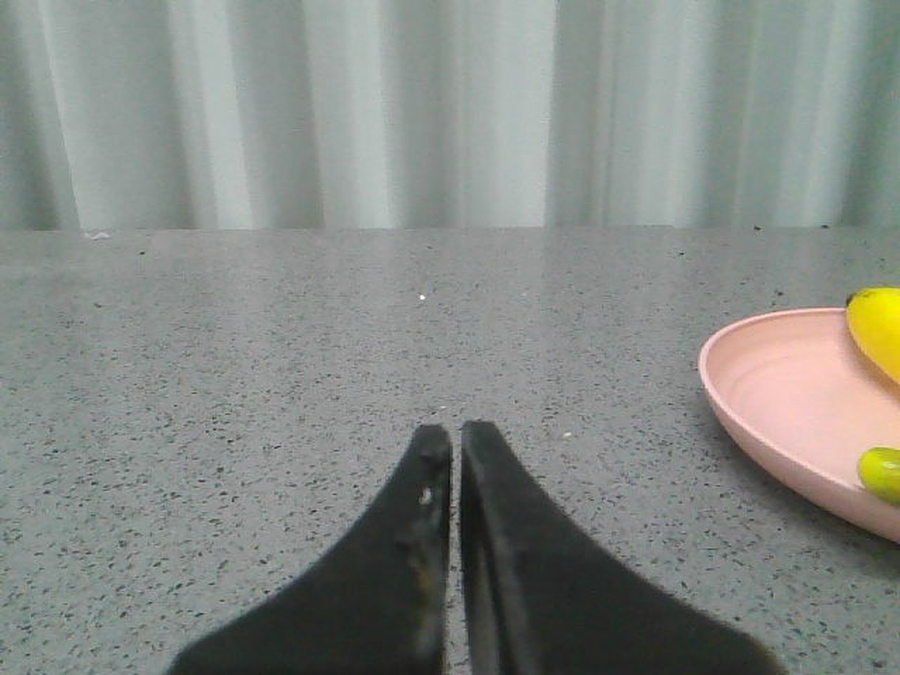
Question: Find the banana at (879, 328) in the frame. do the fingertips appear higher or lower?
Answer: lower

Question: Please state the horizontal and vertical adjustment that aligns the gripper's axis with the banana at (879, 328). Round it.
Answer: 21 cm to the right, 6 cm down

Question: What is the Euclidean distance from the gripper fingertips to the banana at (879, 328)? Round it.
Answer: 31 cm

